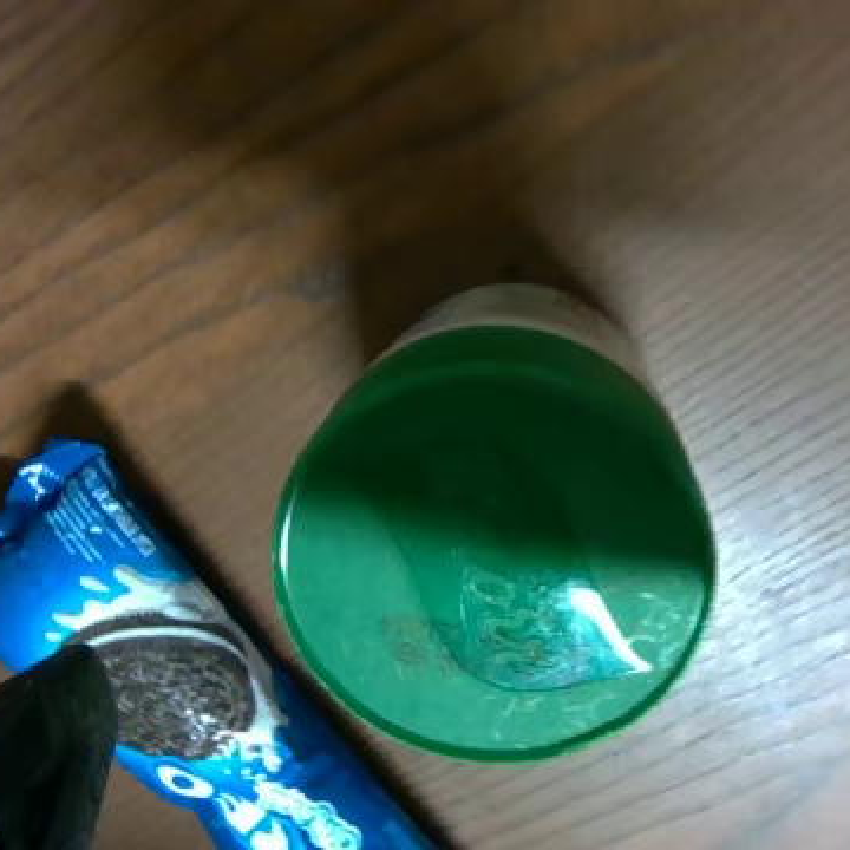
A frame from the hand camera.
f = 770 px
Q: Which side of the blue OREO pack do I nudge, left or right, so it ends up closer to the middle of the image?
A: Left
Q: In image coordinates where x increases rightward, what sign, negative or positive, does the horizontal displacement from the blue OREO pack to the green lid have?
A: Positive
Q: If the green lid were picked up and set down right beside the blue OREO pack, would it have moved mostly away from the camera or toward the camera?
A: Away from the camera
